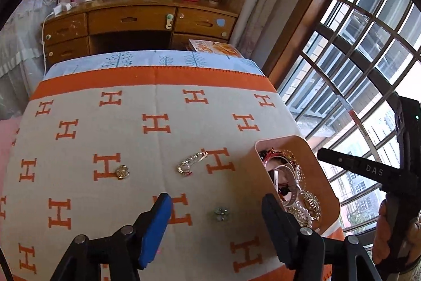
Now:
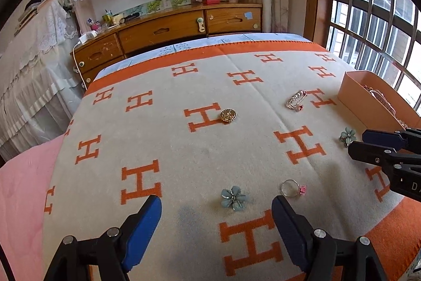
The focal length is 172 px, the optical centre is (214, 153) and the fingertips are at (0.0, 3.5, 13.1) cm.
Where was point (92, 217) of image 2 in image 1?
[32, 231]
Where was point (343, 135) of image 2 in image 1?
[217, 211]
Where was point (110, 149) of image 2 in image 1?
[41, 176]
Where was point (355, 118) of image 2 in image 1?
[248, 190]
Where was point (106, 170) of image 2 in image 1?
[39, 196]
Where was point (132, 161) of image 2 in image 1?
[55, 194]
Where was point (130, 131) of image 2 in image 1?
[55, 163]
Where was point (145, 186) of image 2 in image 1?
[62, 218]
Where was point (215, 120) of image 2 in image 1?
[112, 173]
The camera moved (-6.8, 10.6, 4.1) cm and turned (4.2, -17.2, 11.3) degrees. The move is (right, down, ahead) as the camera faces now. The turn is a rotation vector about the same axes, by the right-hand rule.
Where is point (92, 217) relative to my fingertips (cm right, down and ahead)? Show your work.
In image 1: (32, 231)
Lens distortion: too large to triangulate
Depth by eye ≈ 13.9 cm
Right of the camera ≈ -12.9 cm
Down from the camera ≈ 6.7 cm
From the fingertips = (right, down, depth) - fingertips = (-12.9, 6.7, 13.9) - (0.0, 3.5, 13.1) = (-12.9, 3.2, 0.8) cm
Would the fingertips close on that exact spot? no
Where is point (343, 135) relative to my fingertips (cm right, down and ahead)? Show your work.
In image 1: (217, 211)
Lens distortion: too large to triangulate
Depth by eye ≈ 16.2 cm
Right of the camera ≈ 15.4 cm
Down from the camera ≈ -2.1 cm
From the fingertips = (right, down, depth) - fingertips = (15.4, -2.1, 16.2) - (0.0, 3.5, 13.1) = (15.4, -5.6, 3.1) cm
Would the fingertips close on that exact spot? no
